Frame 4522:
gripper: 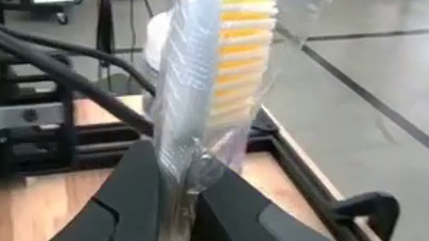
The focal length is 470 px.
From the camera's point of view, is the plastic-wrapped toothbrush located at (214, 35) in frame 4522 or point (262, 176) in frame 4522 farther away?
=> point (262, 176) in frame 4522
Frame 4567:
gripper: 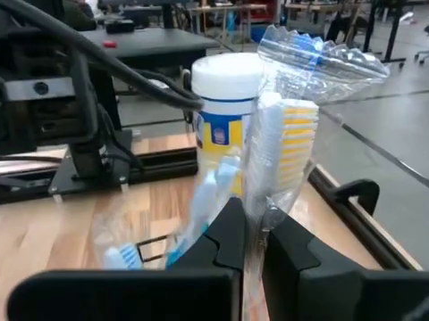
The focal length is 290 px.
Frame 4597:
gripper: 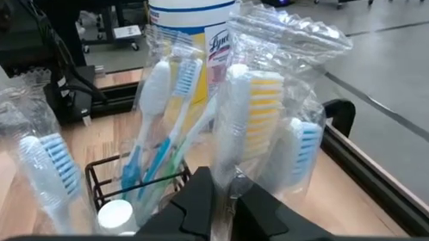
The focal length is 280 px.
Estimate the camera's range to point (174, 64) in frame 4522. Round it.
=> approx. 3 inches
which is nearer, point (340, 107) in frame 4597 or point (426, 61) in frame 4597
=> point (340, 107) in frame 4597
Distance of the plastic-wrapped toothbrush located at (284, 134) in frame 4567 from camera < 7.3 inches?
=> yes
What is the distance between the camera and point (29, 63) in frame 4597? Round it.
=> approx. 15 inches
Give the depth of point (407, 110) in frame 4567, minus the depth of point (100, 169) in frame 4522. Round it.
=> 98 inches
